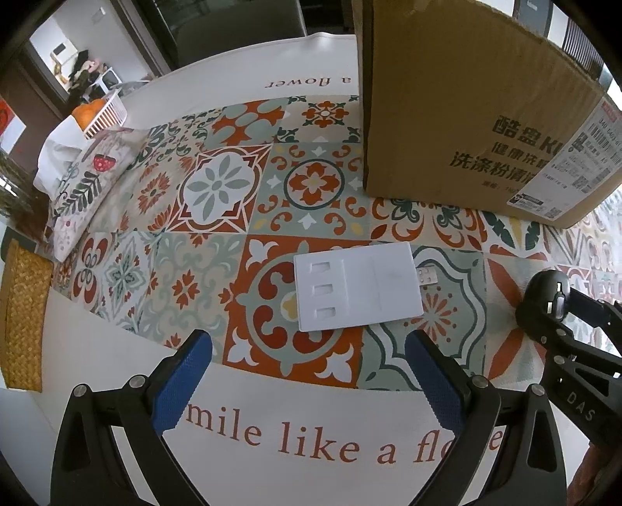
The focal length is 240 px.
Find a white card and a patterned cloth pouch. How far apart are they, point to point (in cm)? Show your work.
White card: pixel (366, 285), depth ≈ 13.9 cm
Patterned cloth pouch: pixel (119, 148), depth ≈ 22.6 cm
Difference across the image ≈ 34.5 cm
Depth difference = 22.6 - 13.9 = 8.7 cm
Straight-line distance = √(difference across the image² + depth difference²) = √(34.5² + 8.7²) = 35.6 cm
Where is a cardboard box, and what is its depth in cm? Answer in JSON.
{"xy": [471, 102], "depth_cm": 7.5}
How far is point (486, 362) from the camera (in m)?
0.123
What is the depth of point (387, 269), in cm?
14.0
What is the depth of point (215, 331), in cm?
16.0
